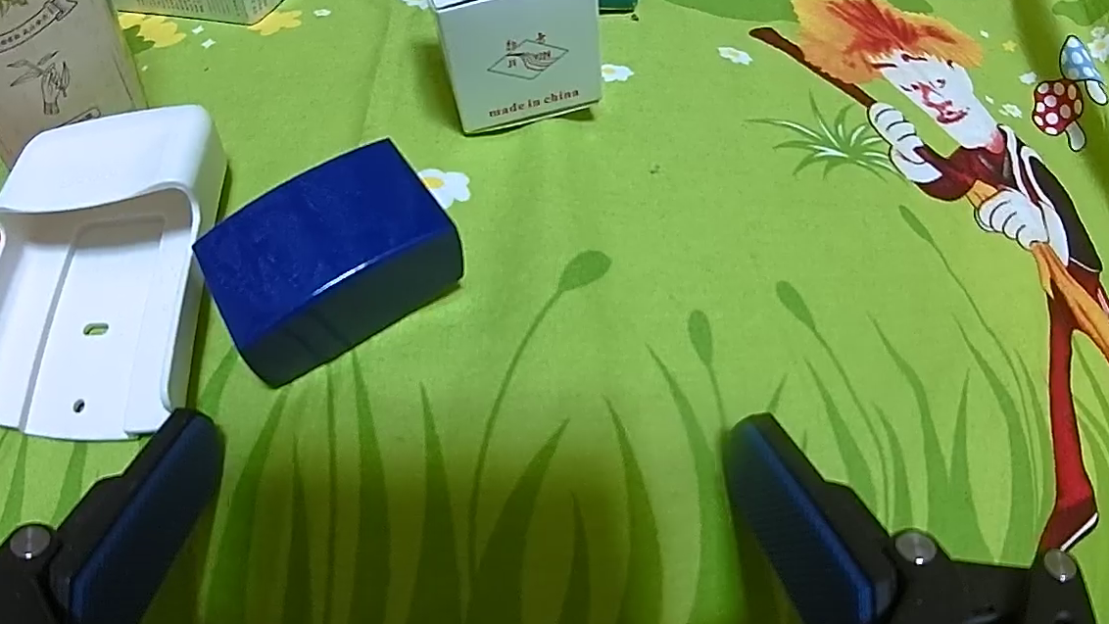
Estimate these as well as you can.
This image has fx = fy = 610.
- Which side of the dark blue box at (328, 262) would you tap to send it toward the middle of the picture, left or right?
- Left
- Would you need to add to the dark blue box at (328, 262)'s x-coordinate to reach the centre's x?
- Yes
